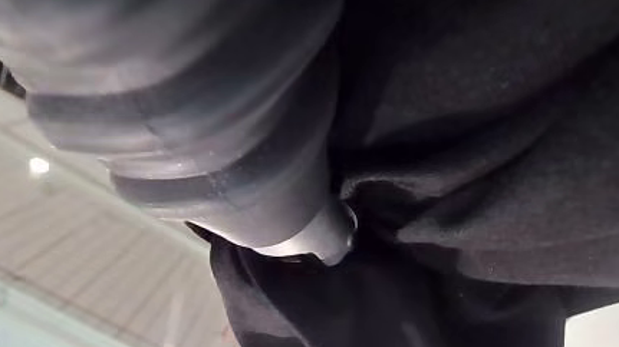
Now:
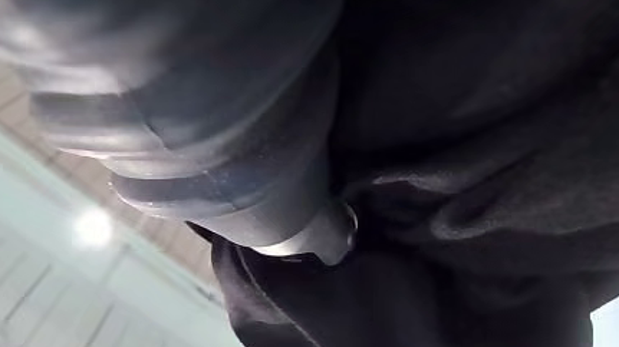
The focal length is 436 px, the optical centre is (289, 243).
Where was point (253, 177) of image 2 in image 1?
on the gripper
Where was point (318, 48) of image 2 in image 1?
on the gripper
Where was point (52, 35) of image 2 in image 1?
on the gripper
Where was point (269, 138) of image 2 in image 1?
on the gripper
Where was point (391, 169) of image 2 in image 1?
on the gripper
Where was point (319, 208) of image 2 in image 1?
on the gripper
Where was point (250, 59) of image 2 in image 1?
on the gripper
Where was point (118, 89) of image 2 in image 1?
on the gripper
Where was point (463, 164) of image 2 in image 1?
on the gripper
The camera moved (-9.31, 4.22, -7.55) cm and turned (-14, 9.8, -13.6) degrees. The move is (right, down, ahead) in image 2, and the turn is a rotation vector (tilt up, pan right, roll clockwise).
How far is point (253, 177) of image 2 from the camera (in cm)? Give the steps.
In image 1: it moves with the camera, so can't triangulate
Depth by eye ≈ 7.0 cm
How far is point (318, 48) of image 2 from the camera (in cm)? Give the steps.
In image 1: it moves with the camera, so can't triangulate
Depth by eye ≈ 5.7 cm
